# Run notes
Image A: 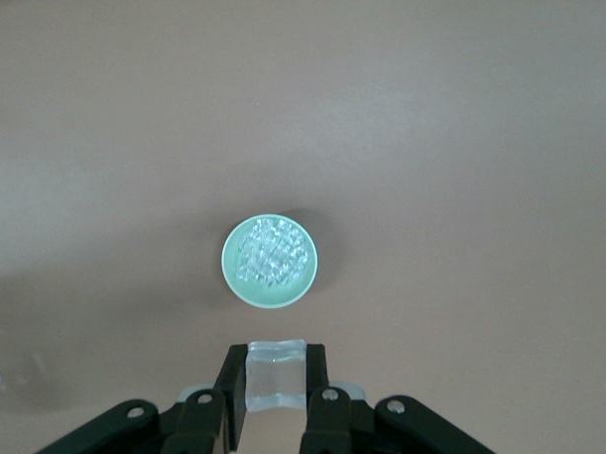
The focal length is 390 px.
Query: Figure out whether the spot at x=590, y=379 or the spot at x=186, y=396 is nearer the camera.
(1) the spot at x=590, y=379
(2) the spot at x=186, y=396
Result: 2
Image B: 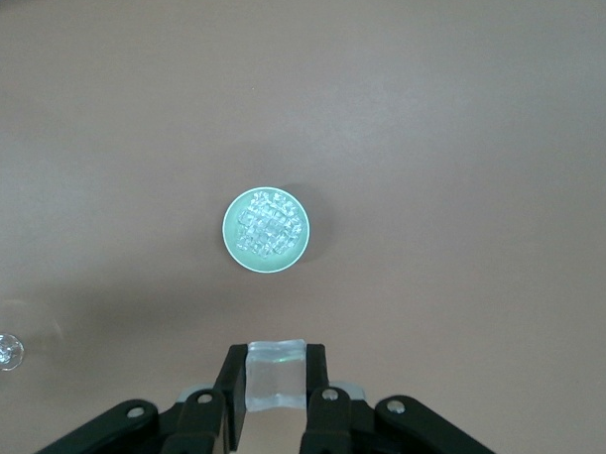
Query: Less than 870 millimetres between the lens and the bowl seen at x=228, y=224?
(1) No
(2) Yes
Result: 2
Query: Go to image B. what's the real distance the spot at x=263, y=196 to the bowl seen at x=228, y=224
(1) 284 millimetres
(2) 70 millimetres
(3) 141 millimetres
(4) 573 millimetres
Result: 2
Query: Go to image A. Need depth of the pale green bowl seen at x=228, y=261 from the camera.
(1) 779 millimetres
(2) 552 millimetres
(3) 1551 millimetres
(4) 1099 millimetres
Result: 2
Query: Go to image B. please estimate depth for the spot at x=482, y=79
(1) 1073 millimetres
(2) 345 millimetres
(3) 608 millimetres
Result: 3
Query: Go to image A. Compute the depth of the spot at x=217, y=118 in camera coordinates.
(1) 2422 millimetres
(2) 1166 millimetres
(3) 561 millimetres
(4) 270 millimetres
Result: 3
